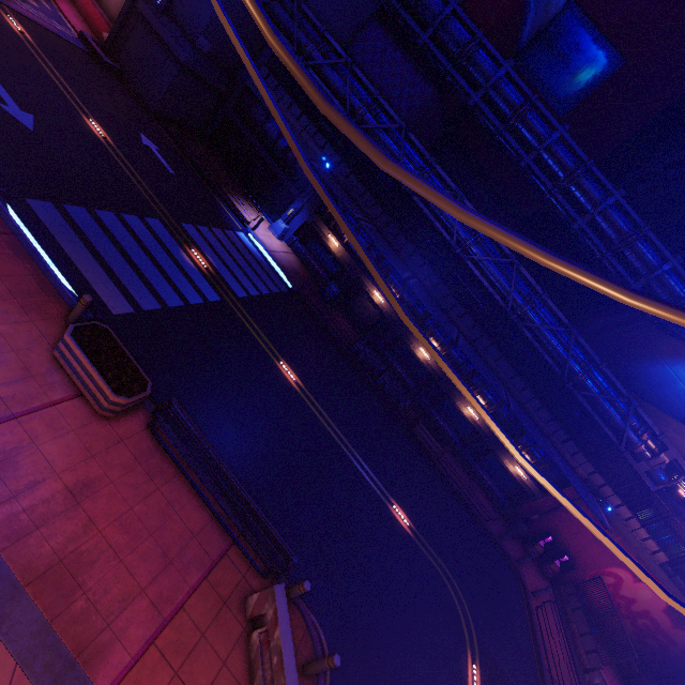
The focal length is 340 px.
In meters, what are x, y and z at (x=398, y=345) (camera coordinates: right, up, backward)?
(4.02, -0.19, -24.50)

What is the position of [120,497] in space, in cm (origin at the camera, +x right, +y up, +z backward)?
(-473, -330, -730)

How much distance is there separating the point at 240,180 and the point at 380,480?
2283 centimetres

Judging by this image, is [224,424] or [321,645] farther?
[224,424]

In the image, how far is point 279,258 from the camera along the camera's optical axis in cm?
2231

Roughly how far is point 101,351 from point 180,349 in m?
3.28

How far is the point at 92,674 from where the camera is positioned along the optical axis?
549 centimetres

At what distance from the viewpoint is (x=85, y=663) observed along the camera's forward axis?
5508mm

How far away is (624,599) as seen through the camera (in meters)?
22.4

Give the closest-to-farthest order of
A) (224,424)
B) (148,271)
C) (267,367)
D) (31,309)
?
(31,309) < (224,424) < (148,271) < (267,367)

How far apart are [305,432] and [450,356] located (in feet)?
43.3

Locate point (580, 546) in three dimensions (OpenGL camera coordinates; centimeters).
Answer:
(1573, -1347, -2262)

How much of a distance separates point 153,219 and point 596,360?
2358cm

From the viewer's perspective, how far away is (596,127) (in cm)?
2731

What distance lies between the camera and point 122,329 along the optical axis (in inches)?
401

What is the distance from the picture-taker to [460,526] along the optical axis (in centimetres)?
1862

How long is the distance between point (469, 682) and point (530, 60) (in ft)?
131

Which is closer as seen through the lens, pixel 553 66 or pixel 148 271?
pixel 148 271

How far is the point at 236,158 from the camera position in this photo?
2541 centimetres

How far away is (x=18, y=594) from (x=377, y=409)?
16.0 m

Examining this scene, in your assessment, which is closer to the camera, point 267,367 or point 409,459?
point 267,367

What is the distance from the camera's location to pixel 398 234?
73.7 ft

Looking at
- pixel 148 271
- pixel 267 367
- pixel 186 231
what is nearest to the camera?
pixel 148 271
